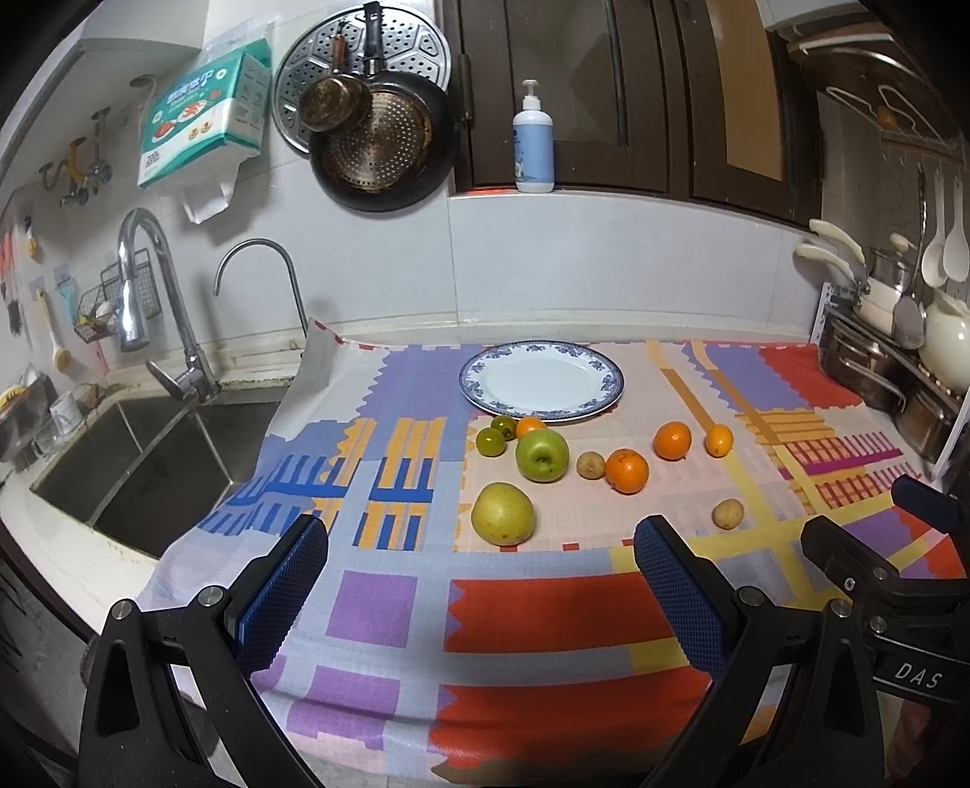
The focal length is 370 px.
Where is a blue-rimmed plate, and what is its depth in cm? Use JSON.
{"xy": [553, 381], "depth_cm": 49.7}
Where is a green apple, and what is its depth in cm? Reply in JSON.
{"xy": [544, 450], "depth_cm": 32.4}
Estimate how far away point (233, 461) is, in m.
0.464
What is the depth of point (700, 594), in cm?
6.5
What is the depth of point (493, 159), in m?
0.499
